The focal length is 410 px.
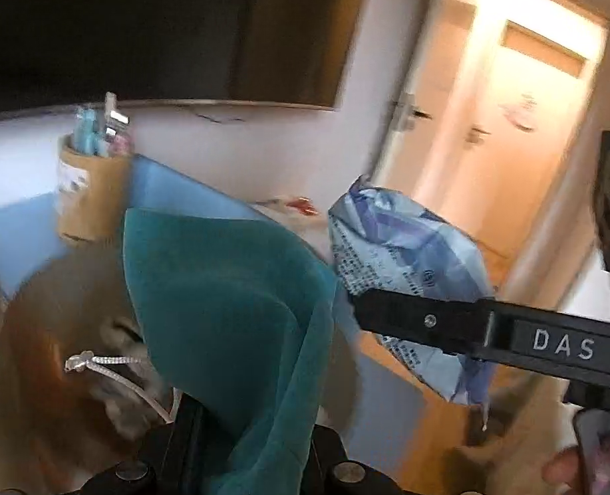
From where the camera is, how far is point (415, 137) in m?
1.906

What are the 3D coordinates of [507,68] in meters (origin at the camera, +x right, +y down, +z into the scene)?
(1.946, -1.690, 3.234)

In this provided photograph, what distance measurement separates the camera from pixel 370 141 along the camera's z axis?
1.714m

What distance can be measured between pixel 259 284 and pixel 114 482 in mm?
62

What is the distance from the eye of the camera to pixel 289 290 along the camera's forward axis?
0.353 ft

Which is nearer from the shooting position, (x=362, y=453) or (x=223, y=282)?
(x=223, y=282)

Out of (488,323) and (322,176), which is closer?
(488,323)

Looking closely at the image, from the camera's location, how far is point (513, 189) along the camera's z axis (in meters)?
3.510

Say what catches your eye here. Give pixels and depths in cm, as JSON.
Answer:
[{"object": "doorway", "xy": [509, 111], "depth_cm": 335.9}, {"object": "pen cup", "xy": [94, 191], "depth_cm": 41.5}, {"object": "crumpled packet", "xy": [410, 257], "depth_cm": 15.8}, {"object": "teal velvet cloth", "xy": [237, 337], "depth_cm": 9.8}]

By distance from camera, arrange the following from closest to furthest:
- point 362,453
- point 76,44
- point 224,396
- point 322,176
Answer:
point 224,396
point 362,453
point 76,44
point 322,176

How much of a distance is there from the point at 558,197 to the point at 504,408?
1608 millimetres

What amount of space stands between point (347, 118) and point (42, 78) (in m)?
1.168

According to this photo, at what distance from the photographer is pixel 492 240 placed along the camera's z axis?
3.708 meters

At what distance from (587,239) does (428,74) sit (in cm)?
120.6

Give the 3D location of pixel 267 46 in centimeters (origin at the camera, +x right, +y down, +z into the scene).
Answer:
(-5.5, -36.4, 67.2)

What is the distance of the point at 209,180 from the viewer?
90.9cm

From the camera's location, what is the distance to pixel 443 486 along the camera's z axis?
120.2 centimetres

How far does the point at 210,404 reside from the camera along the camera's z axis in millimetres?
94
